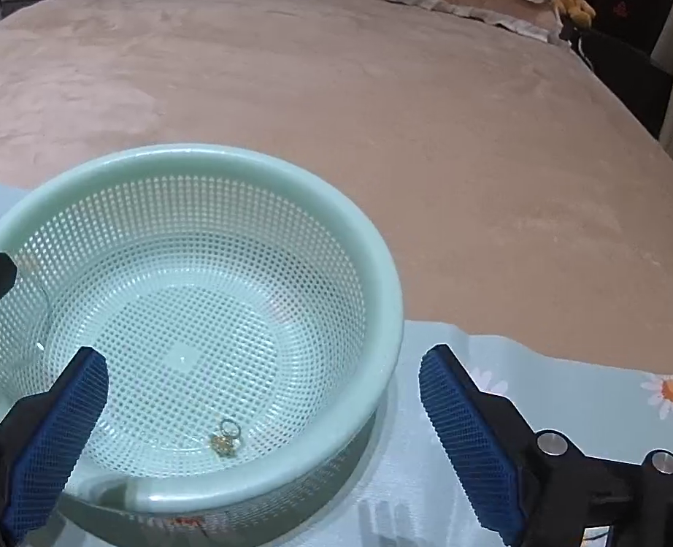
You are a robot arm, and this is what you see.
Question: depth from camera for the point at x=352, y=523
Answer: The point at x=352, y=523 sits about 19.5 centimetres away.

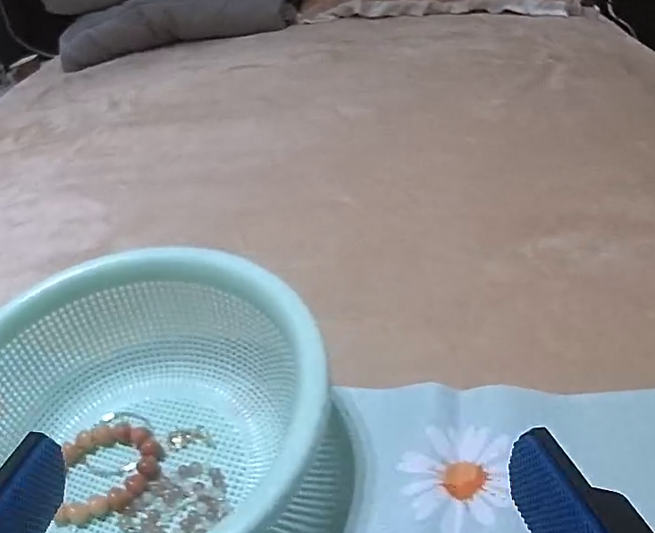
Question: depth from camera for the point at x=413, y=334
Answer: The point at x=413, y=334 sits about 33.5 centimetres away.

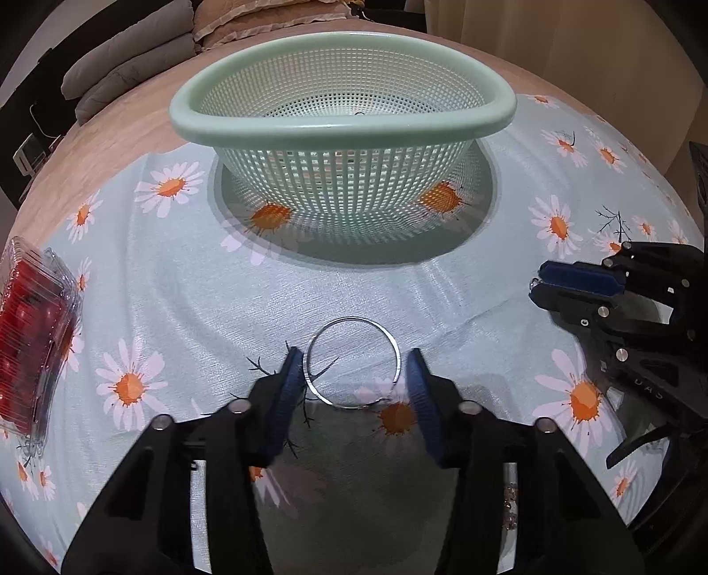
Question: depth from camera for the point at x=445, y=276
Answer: The point at x=445, y=276 sits about 13.5 centimetres away.

